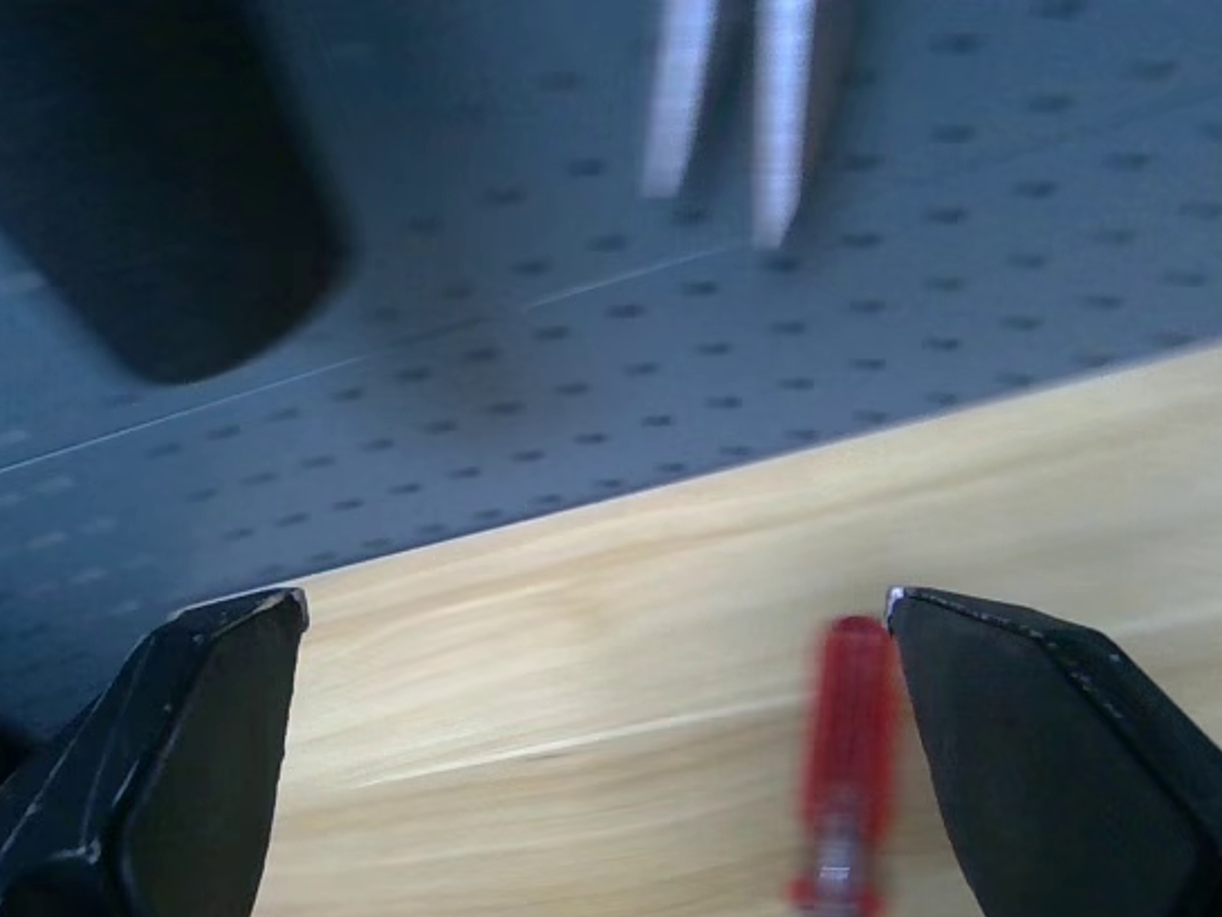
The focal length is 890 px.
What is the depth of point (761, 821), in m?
0.246
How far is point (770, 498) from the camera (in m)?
0.315
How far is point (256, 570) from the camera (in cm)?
36.9
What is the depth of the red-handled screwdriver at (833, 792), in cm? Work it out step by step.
Actual span ≈ 2.3 cm
Endpoints: (802, 789), (892, 799)
Span in pixels = √((892 − 802)² + (799 − 789)²) = 91 px
Distance from the camera = focal length × actual span ÷ span in pixels = 890 × 2.3 ÷ 91 = 22.5 cm
